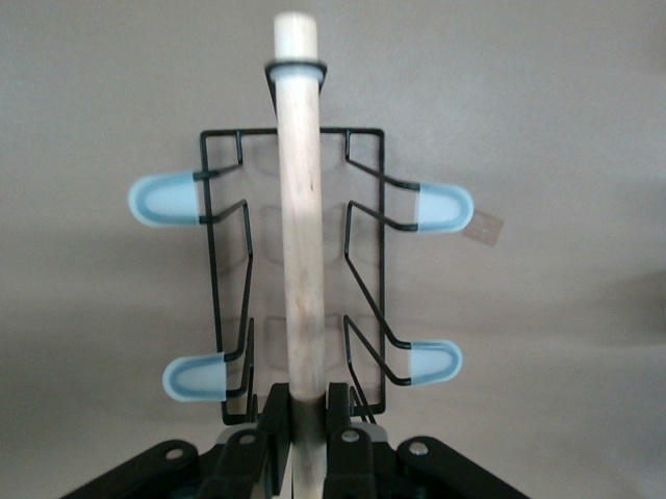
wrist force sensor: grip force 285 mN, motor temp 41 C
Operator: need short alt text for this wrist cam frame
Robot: A robot gripper holds a rod in front of a bent wire rack on a plain surface.
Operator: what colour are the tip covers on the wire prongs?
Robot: The tip covers are light blue.
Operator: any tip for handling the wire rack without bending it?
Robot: Grip the outer frame gently.
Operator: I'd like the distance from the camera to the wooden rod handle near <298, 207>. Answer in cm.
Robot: 13.2
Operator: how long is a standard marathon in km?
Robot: A standard marathon is about 42.2 km long.
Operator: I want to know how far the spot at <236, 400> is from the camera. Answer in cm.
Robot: 32.9
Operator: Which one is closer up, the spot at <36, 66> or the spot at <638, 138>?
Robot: spot at <36, 66>
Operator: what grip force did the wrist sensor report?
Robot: The reported grip force was 285 mN.
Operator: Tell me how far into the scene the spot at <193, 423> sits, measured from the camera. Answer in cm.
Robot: 33.1
